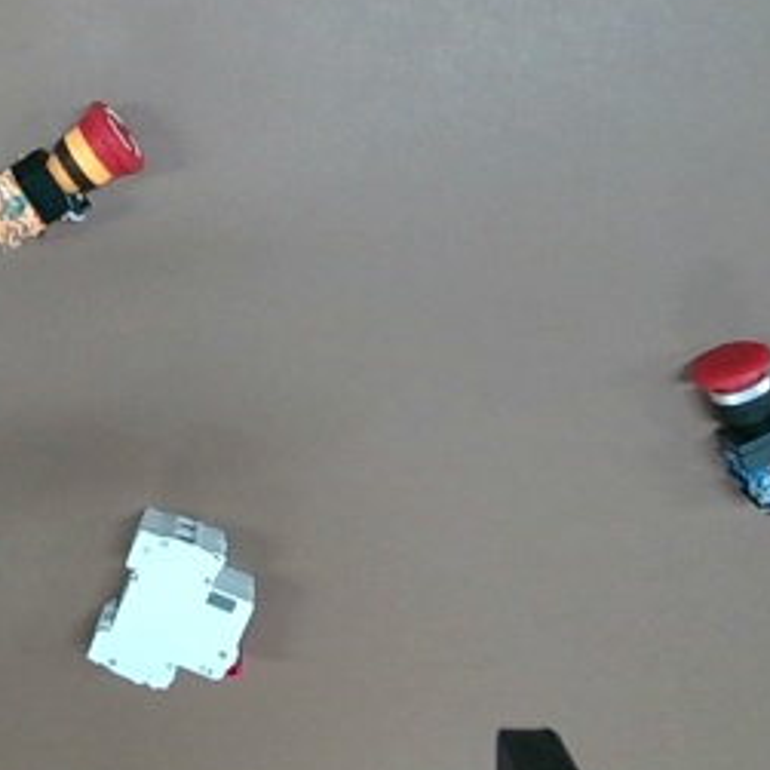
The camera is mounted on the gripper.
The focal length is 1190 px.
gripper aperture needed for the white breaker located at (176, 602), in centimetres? Approximately 6.5 cm.
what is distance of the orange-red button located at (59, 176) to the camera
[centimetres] Approximately 54.9 cm.
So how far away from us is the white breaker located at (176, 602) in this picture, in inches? Approximately 22.6 in.
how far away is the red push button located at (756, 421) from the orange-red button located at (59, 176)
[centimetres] Approximately 34.9 cm.
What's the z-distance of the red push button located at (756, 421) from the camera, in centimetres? Approximately 56.2 cm.
